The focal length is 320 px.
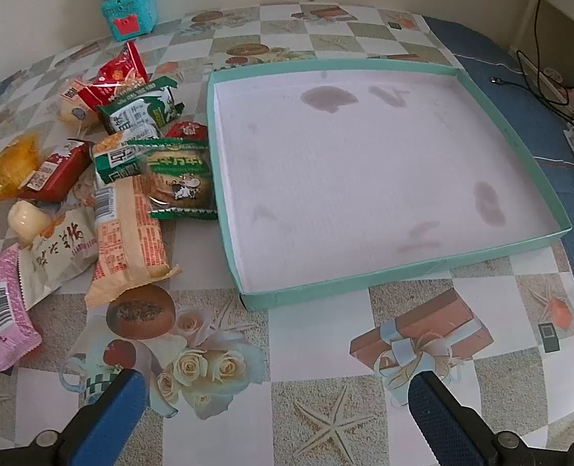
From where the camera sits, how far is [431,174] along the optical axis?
0.252 m

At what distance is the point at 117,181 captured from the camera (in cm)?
21.1

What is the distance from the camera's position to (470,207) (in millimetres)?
237

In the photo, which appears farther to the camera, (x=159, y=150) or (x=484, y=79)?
(x=484, y=79)

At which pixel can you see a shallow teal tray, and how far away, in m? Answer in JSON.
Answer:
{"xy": [521, 243], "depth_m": 0.194}

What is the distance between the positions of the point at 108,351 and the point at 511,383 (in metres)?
0.280

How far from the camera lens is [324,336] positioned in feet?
0.604

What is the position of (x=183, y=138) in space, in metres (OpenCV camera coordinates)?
(-0.089, -0.085, 0.259)

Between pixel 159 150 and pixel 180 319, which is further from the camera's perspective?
pixel 159 150

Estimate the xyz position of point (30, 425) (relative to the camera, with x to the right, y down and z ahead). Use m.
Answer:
(-0.189, 0.132, 0.140)

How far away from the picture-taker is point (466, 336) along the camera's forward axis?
7.12 inches

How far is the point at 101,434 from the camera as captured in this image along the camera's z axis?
0.061 metres

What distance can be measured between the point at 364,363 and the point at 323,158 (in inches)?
6.43

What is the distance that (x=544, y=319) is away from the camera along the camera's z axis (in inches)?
7.33

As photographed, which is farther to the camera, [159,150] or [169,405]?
[159,150]

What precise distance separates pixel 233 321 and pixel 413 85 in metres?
0.325

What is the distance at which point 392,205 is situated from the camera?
0.768ft

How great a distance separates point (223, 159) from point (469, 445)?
0.248 meters
